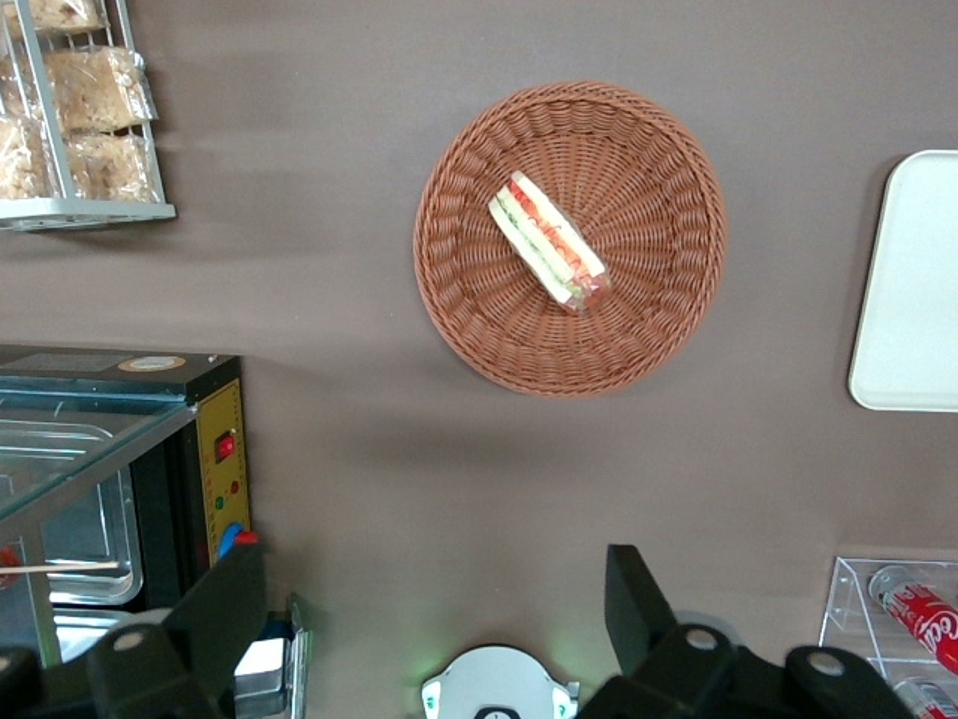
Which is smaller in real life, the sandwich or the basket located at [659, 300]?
sandwich

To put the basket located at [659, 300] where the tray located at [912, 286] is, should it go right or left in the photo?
right

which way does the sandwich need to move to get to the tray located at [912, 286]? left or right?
right

